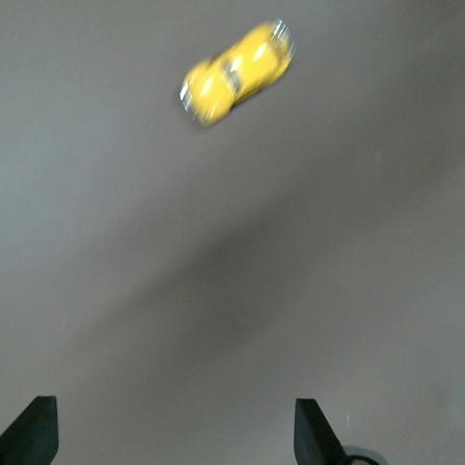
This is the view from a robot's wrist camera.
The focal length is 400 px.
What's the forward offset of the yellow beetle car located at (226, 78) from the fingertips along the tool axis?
212 mm

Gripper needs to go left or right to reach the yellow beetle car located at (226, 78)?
right

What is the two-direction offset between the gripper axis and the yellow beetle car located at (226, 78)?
right by 31 mm and up by 201 mm

